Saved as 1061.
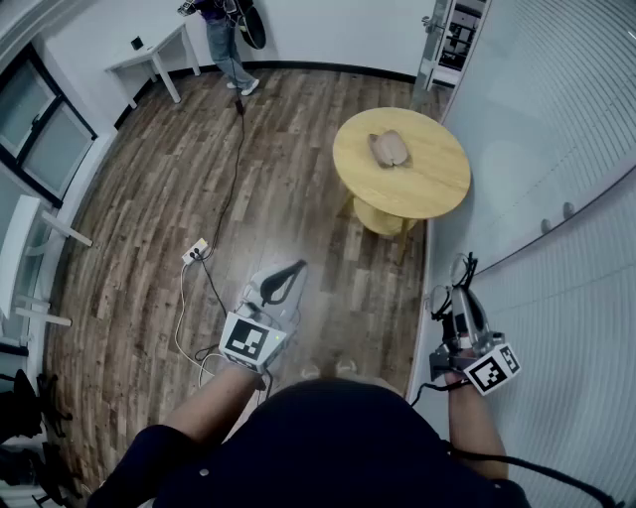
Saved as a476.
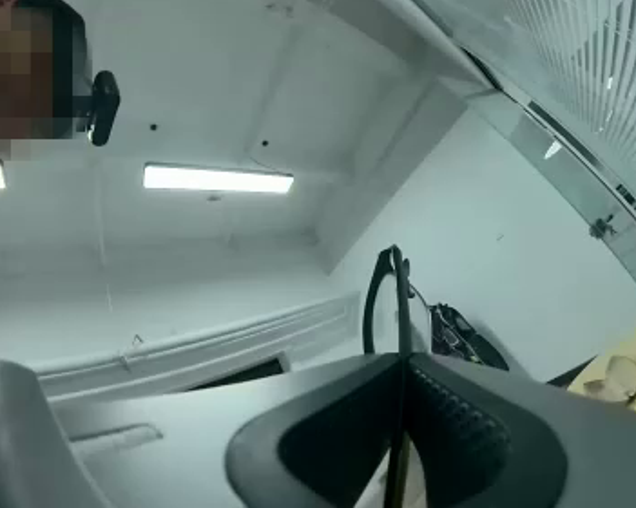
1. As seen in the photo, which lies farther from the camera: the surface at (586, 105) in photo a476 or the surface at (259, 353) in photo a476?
the surface at (259, 353) in photo a476
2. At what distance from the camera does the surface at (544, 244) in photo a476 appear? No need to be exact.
6 feet
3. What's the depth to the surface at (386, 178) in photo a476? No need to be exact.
10 feet
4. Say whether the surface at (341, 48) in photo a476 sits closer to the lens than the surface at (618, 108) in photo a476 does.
no
